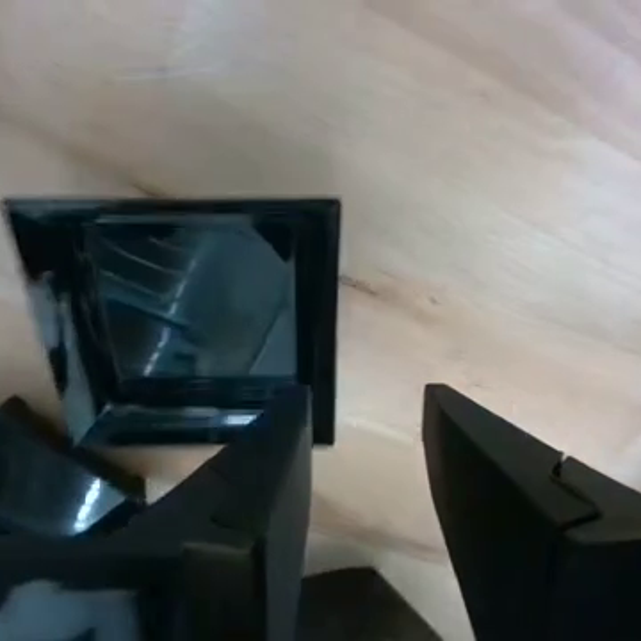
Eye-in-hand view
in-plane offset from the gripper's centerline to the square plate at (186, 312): left 4 cm, then up 1 cm
